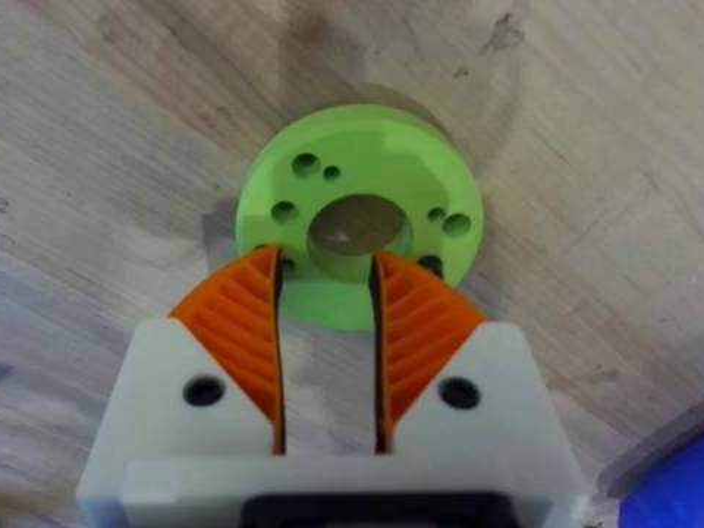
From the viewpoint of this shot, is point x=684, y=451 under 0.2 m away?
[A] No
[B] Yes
A
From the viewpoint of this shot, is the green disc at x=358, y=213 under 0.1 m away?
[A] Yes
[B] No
B
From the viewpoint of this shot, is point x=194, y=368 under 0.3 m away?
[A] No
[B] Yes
B
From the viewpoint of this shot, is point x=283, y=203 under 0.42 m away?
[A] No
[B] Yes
B
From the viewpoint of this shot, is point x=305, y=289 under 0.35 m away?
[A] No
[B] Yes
B
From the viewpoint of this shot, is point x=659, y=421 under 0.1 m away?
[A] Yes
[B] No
B
